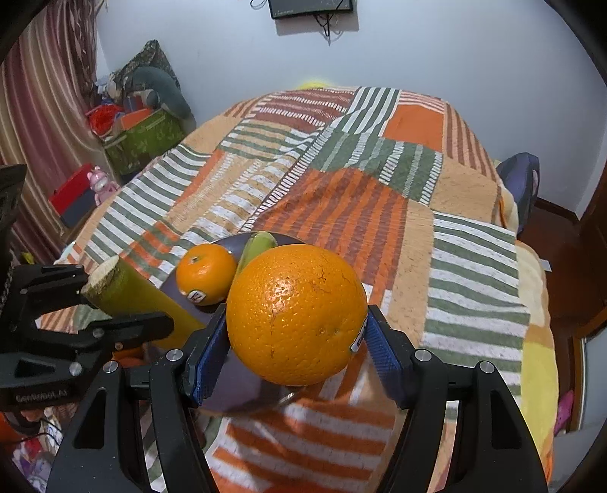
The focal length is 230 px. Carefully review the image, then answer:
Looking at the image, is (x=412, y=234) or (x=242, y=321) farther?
(x=412, y=234)

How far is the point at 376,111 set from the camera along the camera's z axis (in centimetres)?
41.9

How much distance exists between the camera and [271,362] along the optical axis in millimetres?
85

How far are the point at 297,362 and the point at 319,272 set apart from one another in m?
0.038

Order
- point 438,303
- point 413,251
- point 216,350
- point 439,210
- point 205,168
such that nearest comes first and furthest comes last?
1. point 216,350
2. point 438,303
3. point 413,251
4. point 439,210
5. point 205,168

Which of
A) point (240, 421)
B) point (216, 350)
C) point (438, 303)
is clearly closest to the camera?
point (216, 350)

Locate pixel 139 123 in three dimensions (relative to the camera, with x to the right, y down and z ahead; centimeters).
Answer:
(-96.4, -78.2, 103.9)

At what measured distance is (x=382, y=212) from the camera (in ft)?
0.869

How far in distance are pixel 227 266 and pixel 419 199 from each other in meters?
0.281

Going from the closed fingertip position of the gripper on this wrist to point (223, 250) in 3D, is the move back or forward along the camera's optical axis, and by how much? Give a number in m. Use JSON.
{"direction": "forward", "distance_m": 0.088}

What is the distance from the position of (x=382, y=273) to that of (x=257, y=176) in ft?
0.719

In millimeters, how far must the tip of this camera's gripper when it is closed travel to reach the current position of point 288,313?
45

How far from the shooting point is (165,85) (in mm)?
1035

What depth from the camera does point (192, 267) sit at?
201 mm

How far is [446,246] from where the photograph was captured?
21.6 centimetres

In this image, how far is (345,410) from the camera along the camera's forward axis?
0.144m

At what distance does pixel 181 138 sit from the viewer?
4.609 feet

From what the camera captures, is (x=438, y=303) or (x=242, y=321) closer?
(x=242, y=321)

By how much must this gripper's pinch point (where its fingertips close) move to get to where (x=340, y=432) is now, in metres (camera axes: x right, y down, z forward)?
(0.031, 0.093, 0.001)

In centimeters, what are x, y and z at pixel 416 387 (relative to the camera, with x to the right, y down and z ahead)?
(4.0, 4.5, 6.0)

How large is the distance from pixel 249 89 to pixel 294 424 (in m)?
1.484

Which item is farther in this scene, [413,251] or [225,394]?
[413,251]

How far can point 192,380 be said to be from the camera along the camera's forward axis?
0.064m

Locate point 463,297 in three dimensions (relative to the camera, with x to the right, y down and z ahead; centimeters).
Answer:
(15.8, 4.4, 17.9)

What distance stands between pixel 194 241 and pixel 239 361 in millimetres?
160

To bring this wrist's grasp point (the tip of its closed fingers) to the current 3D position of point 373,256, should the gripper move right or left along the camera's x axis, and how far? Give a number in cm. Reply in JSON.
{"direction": "right", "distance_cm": 7.5}

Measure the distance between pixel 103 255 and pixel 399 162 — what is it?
0.512m
